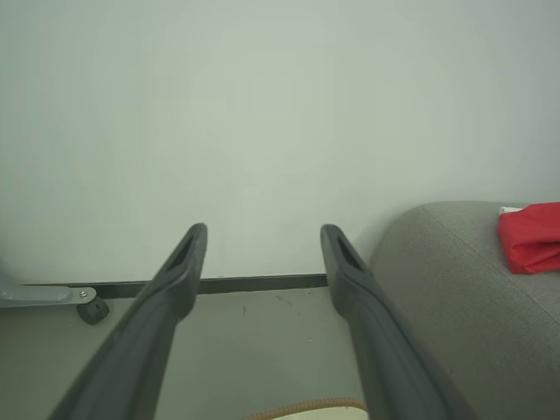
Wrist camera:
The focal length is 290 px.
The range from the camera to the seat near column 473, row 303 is 50 centimetres.
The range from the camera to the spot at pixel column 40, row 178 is 49 centimetres.
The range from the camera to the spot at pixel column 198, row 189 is 58 centimetres.
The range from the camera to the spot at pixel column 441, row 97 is 62 centimetres.
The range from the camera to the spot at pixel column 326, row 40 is 50 centimetres.
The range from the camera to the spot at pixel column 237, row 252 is 70 centimetres.
